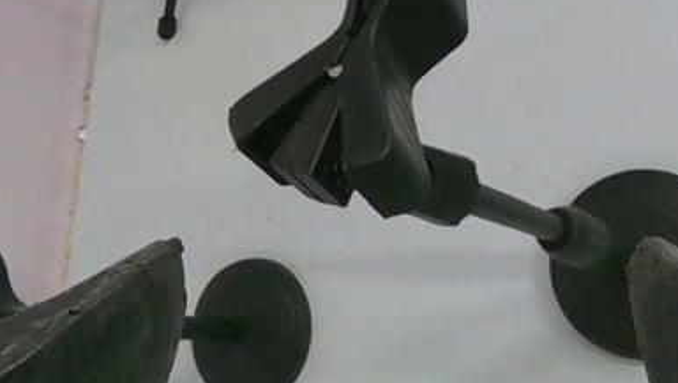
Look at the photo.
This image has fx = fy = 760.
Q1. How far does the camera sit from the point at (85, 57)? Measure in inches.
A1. Around 32 inches.

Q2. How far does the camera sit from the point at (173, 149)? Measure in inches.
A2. Around 27 inches.

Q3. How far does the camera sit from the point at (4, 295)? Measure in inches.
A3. Around 17 inches.

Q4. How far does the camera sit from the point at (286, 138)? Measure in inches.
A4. Around 8 inches.

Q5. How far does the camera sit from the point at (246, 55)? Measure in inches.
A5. Around 26 inches.

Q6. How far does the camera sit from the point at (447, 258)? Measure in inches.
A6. Around 20 inches.

